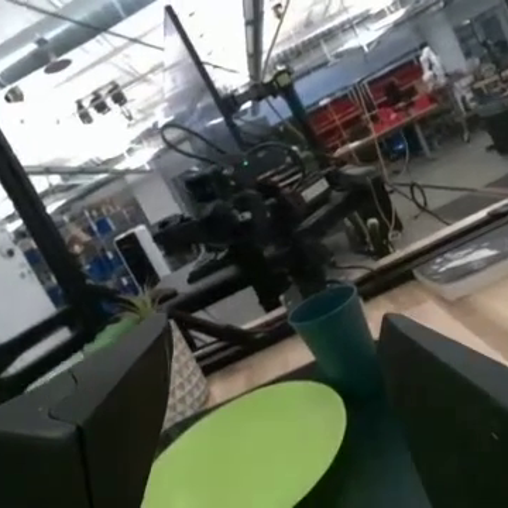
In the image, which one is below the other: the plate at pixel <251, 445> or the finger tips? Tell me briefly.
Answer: In the image, the plate at pixel <251, 445> is below the finger tips.
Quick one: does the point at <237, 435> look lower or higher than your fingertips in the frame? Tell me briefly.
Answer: The point at <237, 435> is lower in the frame.
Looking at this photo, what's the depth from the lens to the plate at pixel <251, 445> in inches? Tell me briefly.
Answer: Estimated at 19.3 inches.
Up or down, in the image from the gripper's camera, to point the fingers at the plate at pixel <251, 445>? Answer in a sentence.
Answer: Head down to aim at the plate at pixel <251, 445>.
